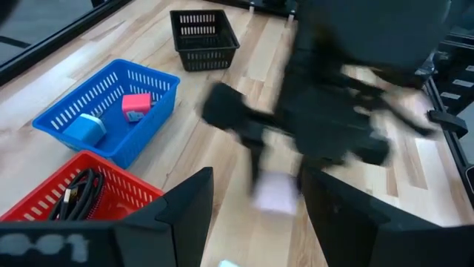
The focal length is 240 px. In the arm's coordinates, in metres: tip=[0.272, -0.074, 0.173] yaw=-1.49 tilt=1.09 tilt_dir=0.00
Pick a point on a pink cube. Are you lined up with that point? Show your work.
Pink cube: pixel (136, 106)
Going straight down, the gripper lands: below the image
Error right in the image ≈ -0.136 m
Error up in the image ≈ 0.201 m
Image right, in the arm's axes = (cos(yaw), sin(yaw)) = (cos(-1.49), sin(-1.49)) = (0.081, -0.997)
Image up, in the arm's axes = (-sin(yaw), cos(yaw)) = (0.997, 0.081)
Move = error right × image right + error up × image up = -0.136 × (0.081, -0.997) + 0.201 × (0.997, 0.081) = (0.189, 0.152) m
Goal = tip + move = (0.272, -0.074) + (0.189, 0.152) = (0.461, 0.078) m
Distance to move = √(0.189² + 0.152²) = 0.243 m
Lined up (within 0.02 m)? 0.243 ≥ 0.02, so no
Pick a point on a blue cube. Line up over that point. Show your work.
Blue cube: pixel (84, 127)
Going straight down, the gripper lands: below the image
Error right in the image ≈ -0.189 m
Error up in the image ≈ 0.155 m
Image right, in the arm's axes = (cos(yaw), sin(yaw)) = (cos(-1.49), sin(-1.49)) = (0.081, -0.997)
Image up, in the arm's axes = (-sin(yaw), cos(yaw)) = (0.997, 0.081)
Move = error right × image right + error up × image up = -0.189 × (0.081, -0.997) + 0.155 × (0.997, 0.081) = (0.139, 0.201) m
Goal = tip + move = (0.272, -0.074) + (0.139, 0.201) = (0.411, 0.127) m
Distance to move = √(0.139² + 0.201²) = 0.244 m
Already lined up (within 0.02 m)? 0.244 ≥ 0.02, so no
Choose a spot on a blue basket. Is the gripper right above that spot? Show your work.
Blue basket: pixel (111, 111)
Going straight down, the gripper lands: below the image
Error right in the image ≈ -0.185 m
Error up in the image ≈ 0.219 m
Image right, in the arm's axes = (cos(yaw), sin(yaw)) = (cos(-1.49), sin(-1.49)) = (0.081, -0.997)
Image up, in the arm's axes = (-sin(yaw), cos(yaw)) = (0.997, 0.081)
Move = error right × image right + error up × image up = -0.185 × (0.081, -0.997) + 0.219 × (0.997, 0.081) = (0.203, 0.202) m
Goal = tip + move = (0.272, -0.074) + (0.203, 0.202) = (0.475, 0.128) m
Distance to move = √(0.203² + 0.202²) = 0.286 m
Lined up (within 0.02 m)? 0.286 ≥ 0.02, so no
